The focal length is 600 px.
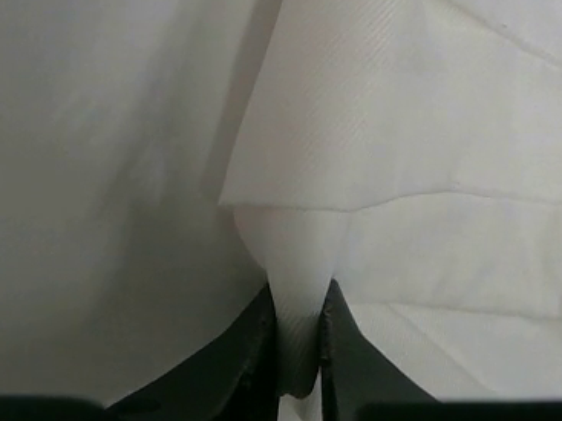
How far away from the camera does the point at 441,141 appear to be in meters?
0.161

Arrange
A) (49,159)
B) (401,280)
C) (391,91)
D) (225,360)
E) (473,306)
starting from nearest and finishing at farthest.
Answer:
1. (225,360)
2. (49,159)
3. (391,91)
4. (401,280)
5. (473,306)

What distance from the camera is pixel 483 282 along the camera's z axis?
0.600ft

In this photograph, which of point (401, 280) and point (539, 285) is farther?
point (539, 285)

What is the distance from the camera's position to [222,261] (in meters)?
0.140

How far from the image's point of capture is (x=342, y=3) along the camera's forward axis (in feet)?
0.429

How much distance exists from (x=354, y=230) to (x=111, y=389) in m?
0.067

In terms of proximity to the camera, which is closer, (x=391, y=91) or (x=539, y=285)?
(x=391, y=91)

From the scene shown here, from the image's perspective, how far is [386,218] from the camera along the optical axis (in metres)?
0.155

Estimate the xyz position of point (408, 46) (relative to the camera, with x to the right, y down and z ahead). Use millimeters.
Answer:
(31, -39, 144)

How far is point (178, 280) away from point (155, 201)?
0.019 m

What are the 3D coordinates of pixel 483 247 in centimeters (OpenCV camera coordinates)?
(6.2, 1.1, 18.0)

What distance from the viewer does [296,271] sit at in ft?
0.451

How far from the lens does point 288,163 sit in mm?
132

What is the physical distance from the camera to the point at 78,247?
123 millimetres

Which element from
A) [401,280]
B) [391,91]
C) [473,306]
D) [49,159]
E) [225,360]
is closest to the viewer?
[225,360]

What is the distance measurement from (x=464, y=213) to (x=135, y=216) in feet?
0.314

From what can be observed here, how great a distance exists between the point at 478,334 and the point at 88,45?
0.487 feet

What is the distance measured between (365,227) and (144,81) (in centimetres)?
6.4

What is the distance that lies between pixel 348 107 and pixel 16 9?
0.068 meters

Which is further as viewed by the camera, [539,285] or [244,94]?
[539,285]

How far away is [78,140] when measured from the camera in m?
0.118

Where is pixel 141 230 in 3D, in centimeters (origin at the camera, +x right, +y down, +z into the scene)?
(-2.9, 0.4, 12.8)
